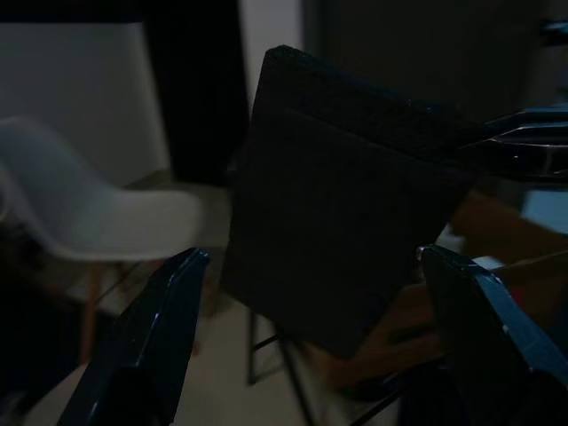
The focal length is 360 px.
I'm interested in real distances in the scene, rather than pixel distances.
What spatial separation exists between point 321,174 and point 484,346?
5.50 inches

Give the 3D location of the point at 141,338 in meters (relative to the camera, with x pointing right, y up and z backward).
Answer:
(-0.029, -0.025, -0.070)

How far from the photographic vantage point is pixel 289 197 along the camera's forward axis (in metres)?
0.22

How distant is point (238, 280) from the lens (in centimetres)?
27.6

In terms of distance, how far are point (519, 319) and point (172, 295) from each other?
0.244 feet

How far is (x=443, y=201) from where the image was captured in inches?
7.38

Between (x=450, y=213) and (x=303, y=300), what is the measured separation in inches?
4.88

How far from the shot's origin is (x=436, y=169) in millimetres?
180

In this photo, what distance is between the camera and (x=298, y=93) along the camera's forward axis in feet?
0.61

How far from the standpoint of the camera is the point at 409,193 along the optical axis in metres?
0.19

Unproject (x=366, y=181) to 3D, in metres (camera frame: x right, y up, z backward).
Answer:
(0.044, 0.016, -0.197)

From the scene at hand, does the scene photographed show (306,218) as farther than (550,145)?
Yes

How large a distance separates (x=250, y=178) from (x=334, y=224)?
0.191 feet

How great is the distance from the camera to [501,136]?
0.16 metres

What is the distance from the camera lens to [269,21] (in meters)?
0.88

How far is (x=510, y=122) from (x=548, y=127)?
1.4 centimetres

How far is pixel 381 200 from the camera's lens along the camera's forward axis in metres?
0.20

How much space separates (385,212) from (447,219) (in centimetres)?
3.3

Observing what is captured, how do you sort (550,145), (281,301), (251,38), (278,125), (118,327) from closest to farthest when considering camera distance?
(118,327) < (550,145) < (278,125) < (281,301) < (251,38)

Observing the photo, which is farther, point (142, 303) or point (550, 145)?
point (550, 145)

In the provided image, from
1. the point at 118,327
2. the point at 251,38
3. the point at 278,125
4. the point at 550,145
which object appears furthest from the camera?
the point at 251,38

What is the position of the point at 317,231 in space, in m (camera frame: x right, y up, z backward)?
(0.019, -0.013, -0.227)

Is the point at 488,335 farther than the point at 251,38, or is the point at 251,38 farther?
the point at 251,38
